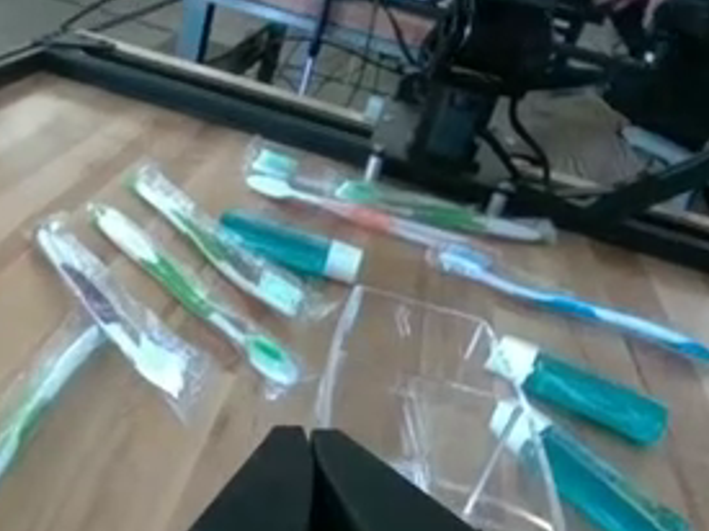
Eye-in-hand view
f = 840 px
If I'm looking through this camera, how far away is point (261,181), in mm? The depth is 560 millimeters.
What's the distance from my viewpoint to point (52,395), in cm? It's roughly 30.2 centimeters from the lens.
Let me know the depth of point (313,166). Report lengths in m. Its depth is about 0.633 meters.
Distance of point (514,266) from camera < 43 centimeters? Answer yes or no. No
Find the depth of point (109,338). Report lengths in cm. The camera is 34.8 centimeters from point (109,338).
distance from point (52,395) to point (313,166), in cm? Around 36.2 centimeters.
